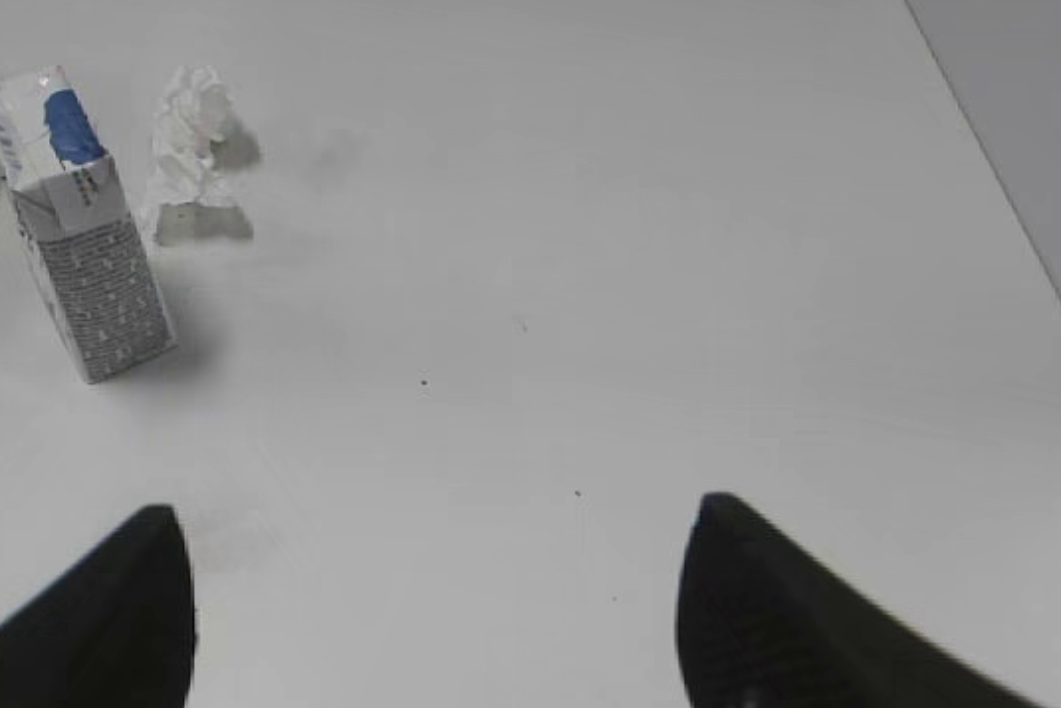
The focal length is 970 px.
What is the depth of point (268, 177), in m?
0.482
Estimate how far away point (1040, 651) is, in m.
0.341
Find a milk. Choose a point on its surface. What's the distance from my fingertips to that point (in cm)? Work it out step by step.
Where the fingertips would meet: at (442, 582), depth ≈ 12.1 cm
Milk: at (78, 231), depth ≈ 34.3 cm
Forward = object depth − fingertip depth = 34.3 − 12.1 = 22.2 cm
Right of the fingertips ≈ -13.0 cm
Down from the fingertips ≈ -7.7 cm
Distance = √(forward² + right² + down²) = √(22.2² + (-13.0)² + (-7.7)²) = 26.9 cm
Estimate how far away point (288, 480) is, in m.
0.376
